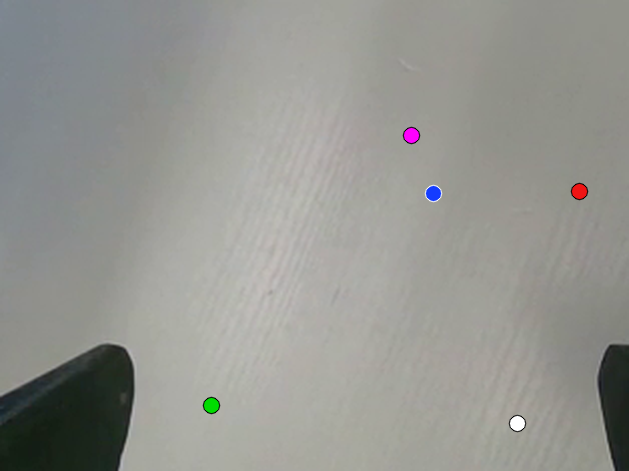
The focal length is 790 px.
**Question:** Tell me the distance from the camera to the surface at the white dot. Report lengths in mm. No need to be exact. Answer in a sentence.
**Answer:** From the look of it, the surface at the white dot is 290 mm from the camera.

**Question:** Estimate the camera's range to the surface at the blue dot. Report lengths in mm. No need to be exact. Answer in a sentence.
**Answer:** Looking through the camera, the surface at the blue dot is about 309 mm away.

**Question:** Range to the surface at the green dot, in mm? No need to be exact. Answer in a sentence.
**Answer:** The camera is separated from the surface at the green dot by 358 mm.

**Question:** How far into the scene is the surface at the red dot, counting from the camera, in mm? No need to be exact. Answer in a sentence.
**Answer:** In this image, the depth of the surface at the red dot is roughly 281 mm.

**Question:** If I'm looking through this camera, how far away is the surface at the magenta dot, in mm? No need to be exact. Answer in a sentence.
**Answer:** The distance between the camera and the surface at the magenta dot comes out to 315 mm.

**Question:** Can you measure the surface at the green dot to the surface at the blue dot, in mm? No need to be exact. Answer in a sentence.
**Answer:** The real-world distance between the surface at the green dot and the surface at the blue dot is approximately 141 mm.

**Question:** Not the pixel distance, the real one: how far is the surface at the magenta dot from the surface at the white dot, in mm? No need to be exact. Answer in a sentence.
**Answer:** The real-world distance between the surface at the magenta dot and the surface at the white dot is approximately 120 mm.

